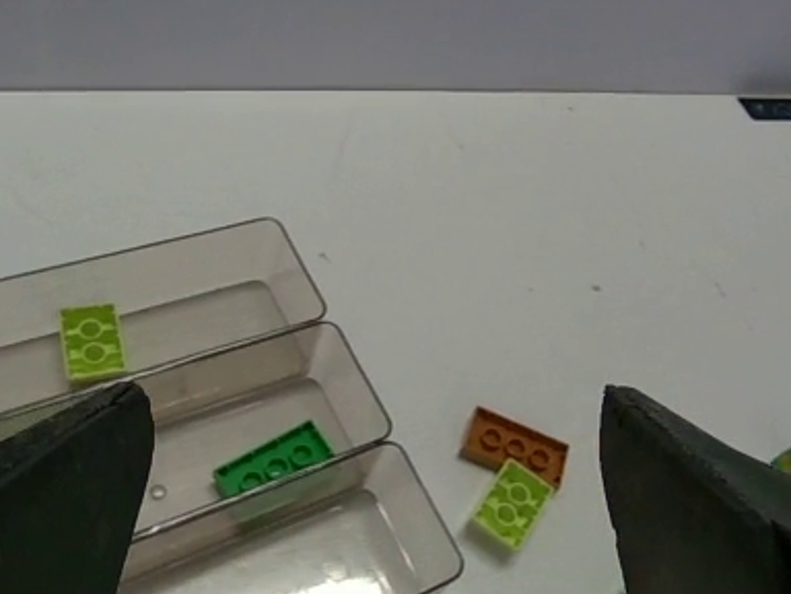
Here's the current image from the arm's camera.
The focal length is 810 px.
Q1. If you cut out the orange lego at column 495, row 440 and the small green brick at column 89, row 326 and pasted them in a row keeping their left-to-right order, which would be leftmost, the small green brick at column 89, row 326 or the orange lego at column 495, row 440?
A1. the small green brick

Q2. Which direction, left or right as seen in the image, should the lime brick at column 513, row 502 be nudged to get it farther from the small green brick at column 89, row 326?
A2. right

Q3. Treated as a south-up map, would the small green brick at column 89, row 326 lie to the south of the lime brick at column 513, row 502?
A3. yes

